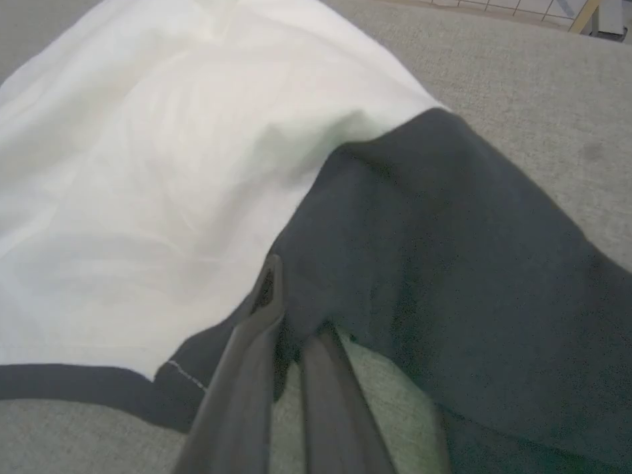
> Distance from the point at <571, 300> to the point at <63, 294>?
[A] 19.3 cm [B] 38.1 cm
A
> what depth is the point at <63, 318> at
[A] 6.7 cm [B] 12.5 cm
B
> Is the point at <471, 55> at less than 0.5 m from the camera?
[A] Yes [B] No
A
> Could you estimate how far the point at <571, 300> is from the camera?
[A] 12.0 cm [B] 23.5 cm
A
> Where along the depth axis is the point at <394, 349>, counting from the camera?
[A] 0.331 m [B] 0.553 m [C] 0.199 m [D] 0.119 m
D
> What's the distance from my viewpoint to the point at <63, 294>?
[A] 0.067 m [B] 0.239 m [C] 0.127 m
C
